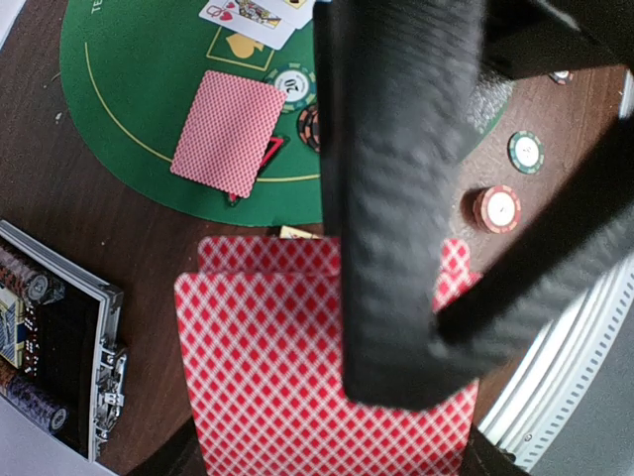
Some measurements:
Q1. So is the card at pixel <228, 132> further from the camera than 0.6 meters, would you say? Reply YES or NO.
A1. NO.

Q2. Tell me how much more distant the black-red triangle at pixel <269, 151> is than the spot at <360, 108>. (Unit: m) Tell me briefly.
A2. Roughly 0.214 meters.

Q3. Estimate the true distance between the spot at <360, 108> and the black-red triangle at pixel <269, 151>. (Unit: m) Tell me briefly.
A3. About 0.227 meters apart.

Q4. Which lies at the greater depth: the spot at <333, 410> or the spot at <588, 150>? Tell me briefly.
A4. Probably the spot at <588, 150>.

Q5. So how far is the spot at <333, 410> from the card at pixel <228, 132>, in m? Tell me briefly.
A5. roughly 0.227 meters

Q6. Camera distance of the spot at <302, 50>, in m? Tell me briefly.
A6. Roughly 0.242 meters from the viewpoint.

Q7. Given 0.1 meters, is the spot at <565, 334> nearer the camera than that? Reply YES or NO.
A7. NO.

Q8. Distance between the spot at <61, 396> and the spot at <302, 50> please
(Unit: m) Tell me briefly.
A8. approx 0.417 meters

